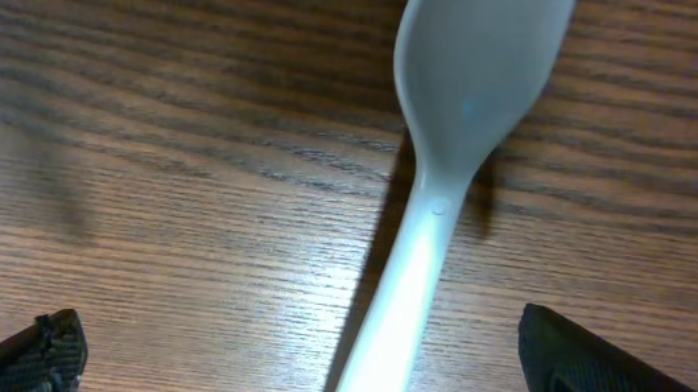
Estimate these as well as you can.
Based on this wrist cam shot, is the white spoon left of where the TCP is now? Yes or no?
no
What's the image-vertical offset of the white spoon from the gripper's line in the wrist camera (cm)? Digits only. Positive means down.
-6.6
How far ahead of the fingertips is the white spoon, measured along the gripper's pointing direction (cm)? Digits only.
1.7
